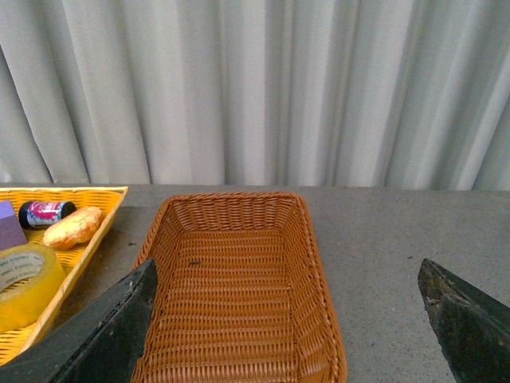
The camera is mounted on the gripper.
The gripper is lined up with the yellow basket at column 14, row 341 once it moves 294 millimetres to the left and 267 millimetres down.
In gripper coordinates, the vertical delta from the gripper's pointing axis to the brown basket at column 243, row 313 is 258 millimetres down.
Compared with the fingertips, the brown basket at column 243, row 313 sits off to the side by 24 millimetres to the left.
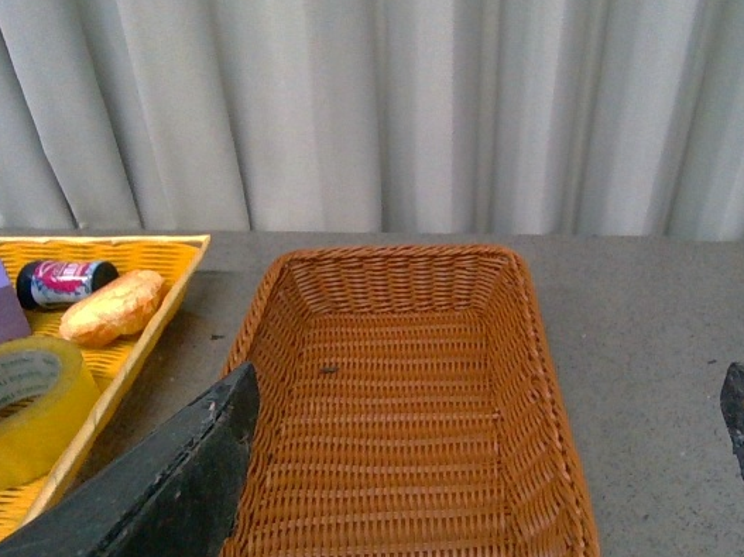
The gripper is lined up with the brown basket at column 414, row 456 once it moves 22 millimetres to the left and 257 millimetres down.
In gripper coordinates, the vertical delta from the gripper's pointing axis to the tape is 234 millimetres down.
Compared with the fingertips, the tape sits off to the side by 287 millimetres to the left.
